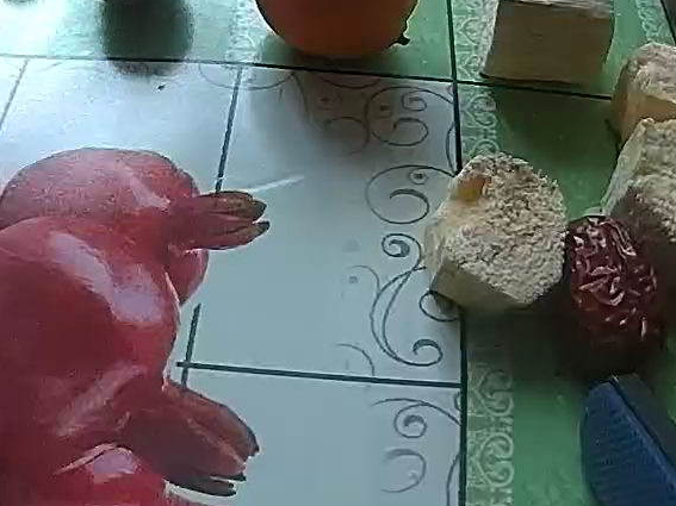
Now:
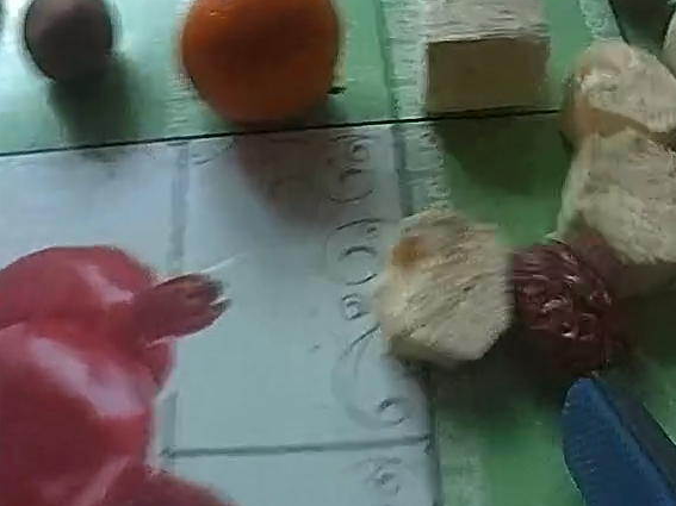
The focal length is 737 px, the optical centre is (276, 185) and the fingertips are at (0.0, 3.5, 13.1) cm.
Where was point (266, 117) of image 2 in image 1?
[331, 52]
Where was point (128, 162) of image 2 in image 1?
[179, 79]
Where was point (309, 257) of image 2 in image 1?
[355, 193]
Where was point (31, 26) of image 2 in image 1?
out of view
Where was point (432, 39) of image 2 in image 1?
out of view
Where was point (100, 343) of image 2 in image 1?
[127, 246]
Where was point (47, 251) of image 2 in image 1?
[84, 151]
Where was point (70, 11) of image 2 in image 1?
out of view
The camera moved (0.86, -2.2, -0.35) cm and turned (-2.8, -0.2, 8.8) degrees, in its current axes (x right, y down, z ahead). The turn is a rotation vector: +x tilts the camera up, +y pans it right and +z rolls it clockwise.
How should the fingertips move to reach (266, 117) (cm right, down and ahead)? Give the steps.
Match in image 1: (331, 52)
Lens distortion: small
Corrected for the turn = (331, 52) rotated by (2.8, 0.2, -8.8) degrees = (310, 7)
Shift in y = 7 - 117 = -110 px
Pixels from centre = 7 - 185 = -178 px
Depth = (focal length * move down - pixels from centre * move ahead) / shift = (737 * (-2.2) - (-178) * (-0.35)) / (-110) = (-1621.4 - 62.3) / (-110) = -1683.7 / (-110) = 15.3 cm
Right of the camera = (x - centre x) * depth / focal length = (266 - 276) * 15.3 / 737 = -0.2 cm
Down from the camera = (y - centre y) * depth / focal length = (117 - 185) * 15.3 / 737 = -1.4 cm
Offset = (right, down, depth) - fingertips = (-0.2, -1.4, 15.3) - (0.0, 3.5, 13.1) = (-0.2, -4.9, 2.2) cm
Between the fingers? no
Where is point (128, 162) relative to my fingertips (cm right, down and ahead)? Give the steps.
Match in image 1: (179, 79)
Lens distortion: small
Corrected for the turn = (179, 79) rotated by (2.8, 0.2, -8.8) degrees = (163, 58)
Shift in y = 58 - 162 = -104 px
Pixels from centre = 58 - 185 = -127 px
Depth = (focal length * move down - pixels from centre * move ahead) / shift = (737 * (-2.2) - (-127) * (-0.35)) / (-104) = (-1621.4 - 44.45) / (-104) = -1665.85 / (-104) = 16.0 cm
Right of the camera = (x - centre x) * depth / focal length = (128 - 276) * 16.0 / 737 = -3.2 cm
Down from the camera = (y - centre y) * depth / focal length = (162 - 185) * 16.0 / 737 = -0.5 cm
Offset = (right, down, depth) - fingertips = (-3.2, -0.5, 16.0) - (0.0, 3.5, 13.1) = (-3.2, -4.0, 2.9) cm
Between the fingers? no
